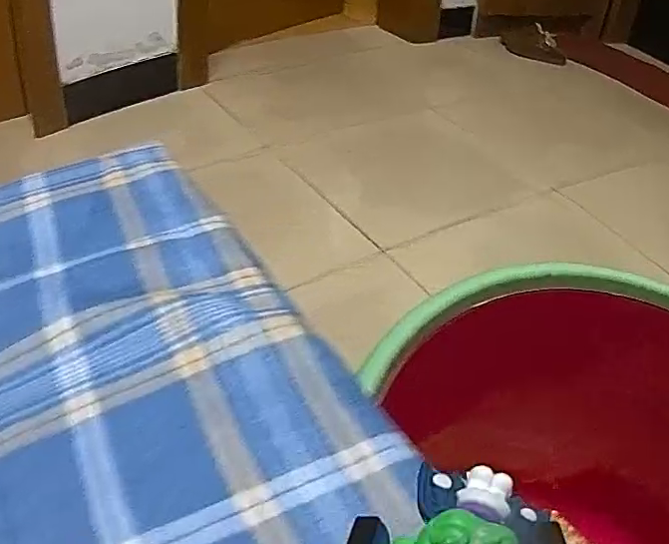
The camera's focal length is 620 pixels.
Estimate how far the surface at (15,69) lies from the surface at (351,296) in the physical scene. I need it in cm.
132.6 centimeters
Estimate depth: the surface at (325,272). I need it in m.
1.155 meters
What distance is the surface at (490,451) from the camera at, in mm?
366 millimeters
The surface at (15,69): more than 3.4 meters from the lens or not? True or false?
false
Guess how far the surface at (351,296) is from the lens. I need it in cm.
110.3 centimeters
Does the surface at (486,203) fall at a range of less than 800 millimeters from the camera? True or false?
false
